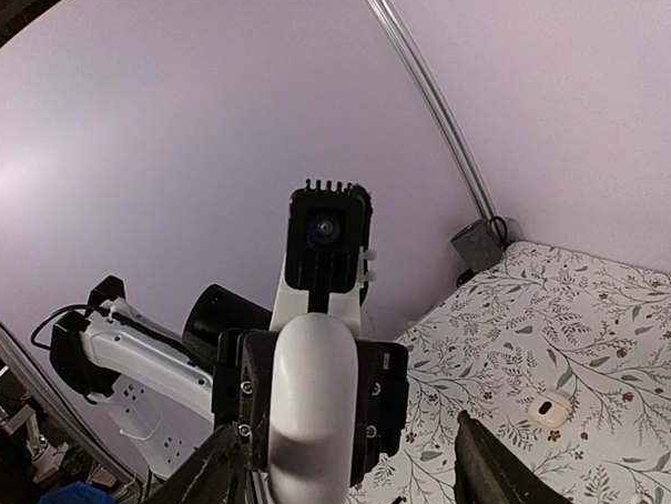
Tell me the distance between the camera and pixel (372, 76).
Answer: Estimated at 700 millimeters.
Does the gap between the lens and pixel (385, 151) exceed 500 millimeters? Reply YES or NO.
Answer: YES.
Give me the depth of pixel (443, 354).
Answer: It's about 616 millimeters away.
Are the camera and pixel (423, 106) separated by more than 600 millimeters? Reply YES or NO.
Answer: YES.
Between pixel (385, 151) and pixel (390, 462), what's the distance?
Answer: 564 millimeters
